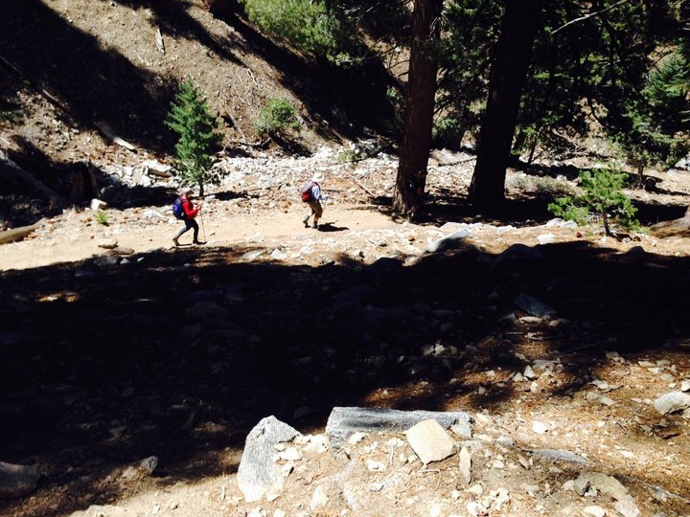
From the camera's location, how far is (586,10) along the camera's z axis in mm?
15377

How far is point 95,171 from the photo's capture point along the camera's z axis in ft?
54.7

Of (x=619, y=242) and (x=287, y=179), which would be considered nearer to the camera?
(x=619, y=242)

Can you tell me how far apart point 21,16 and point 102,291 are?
18.1 meters

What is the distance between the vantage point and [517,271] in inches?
249

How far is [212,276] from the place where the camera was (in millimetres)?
8103

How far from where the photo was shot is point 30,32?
65.0 feet

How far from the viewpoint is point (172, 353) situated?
217 inches

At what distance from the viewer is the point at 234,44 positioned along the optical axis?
24.8m

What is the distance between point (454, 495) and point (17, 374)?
4.26 metres

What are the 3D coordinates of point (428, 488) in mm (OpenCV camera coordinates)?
(465, 1280, 3018)

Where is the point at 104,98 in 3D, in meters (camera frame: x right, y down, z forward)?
(-9.10, -6.09, 20.16)

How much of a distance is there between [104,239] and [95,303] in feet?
17.8

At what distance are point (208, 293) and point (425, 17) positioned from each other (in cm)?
803

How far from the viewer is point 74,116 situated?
18.7 m

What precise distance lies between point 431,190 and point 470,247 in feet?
30.5

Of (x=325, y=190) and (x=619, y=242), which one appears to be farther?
(x=325, y=190)

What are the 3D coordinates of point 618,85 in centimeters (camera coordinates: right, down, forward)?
(928, -587, 1835)

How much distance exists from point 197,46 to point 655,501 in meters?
24.7

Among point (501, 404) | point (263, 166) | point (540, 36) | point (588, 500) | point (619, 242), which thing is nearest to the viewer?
point (588, 500)

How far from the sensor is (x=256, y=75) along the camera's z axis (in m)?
24.5

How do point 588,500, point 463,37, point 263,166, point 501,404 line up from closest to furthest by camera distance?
point 588,500
point 501,404
point 463,37
point 263,166

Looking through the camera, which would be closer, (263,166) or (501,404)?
(501,404)
